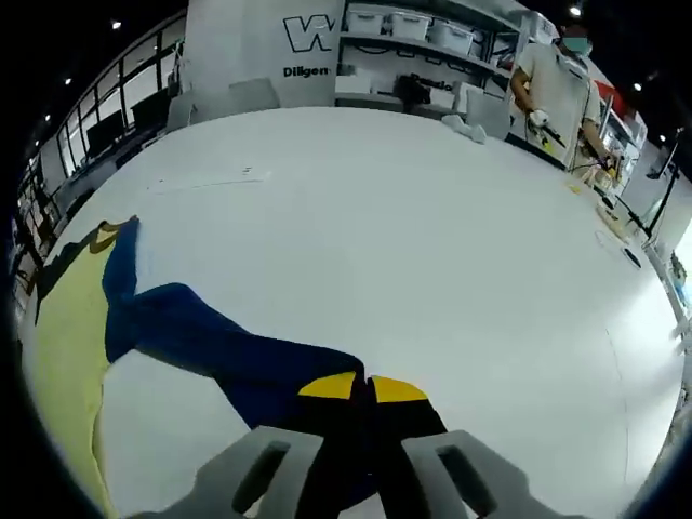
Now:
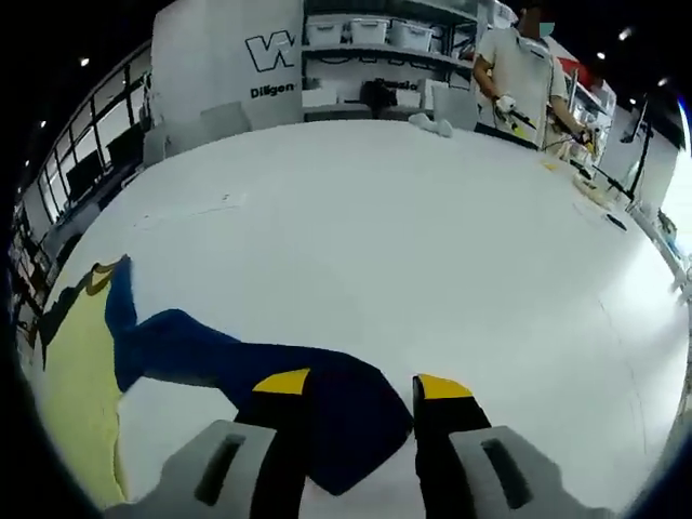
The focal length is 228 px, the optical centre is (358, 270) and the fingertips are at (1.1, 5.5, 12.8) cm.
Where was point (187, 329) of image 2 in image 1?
[191, 309]
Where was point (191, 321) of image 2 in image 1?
[196, 300]
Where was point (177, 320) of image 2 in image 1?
[181, 296]
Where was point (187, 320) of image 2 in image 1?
[192, 298]
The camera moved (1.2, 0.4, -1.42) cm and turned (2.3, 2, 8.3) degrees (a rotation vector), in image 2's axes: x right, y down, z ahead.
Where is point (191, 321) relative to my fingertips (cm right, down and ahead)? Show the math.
Match in image 1: (196, 300)
Lens distortion: too large to triangulate
Estimated depth ~ 15.4 cm
Right of the camera ~ -14.3 cm
Down from the camera ~ 4.4 cm
From the fingertips = (right, down, depth) - fingertips = (-14.3, 4.4, 15.4) - (1.1, 5.5, 12.8) = (-15.4, -1.1, 2.6) cm
Would closing now pinch that exact spot? no
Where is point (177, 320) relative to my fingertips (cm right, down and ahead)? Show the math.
Match in image 1: (181, 296)
Lens distortion: large, but it has little effect on this depth
Corrected for the turn = (181, 296) rotated by (-2.3, -2, -8.3) degrees = (173, 333)
Parallax in y = 333 - 320 = 13 px
Pixels from centre = 333 - 270 = 63 px
Depth = (focal length * move down - pixels from centre * move ahead) / parallax = (228 * 0.4 - 63 * (-1.42)) / 13 = (91.2 - (-89.46)) / 13 = 180.66 / 13 = 13.9 cm
Right of the camera ~ -14.7 cm
Down from the camera ~ 4.1 cm
From the fingertips = (right, down, depth) - fingertips = (-14.7, 4.1, 13.9) - (1.1, 5.5, 12.8) = (-15.8, -1.4, 1.1) cm
Would closing now pinch that exact spot? no
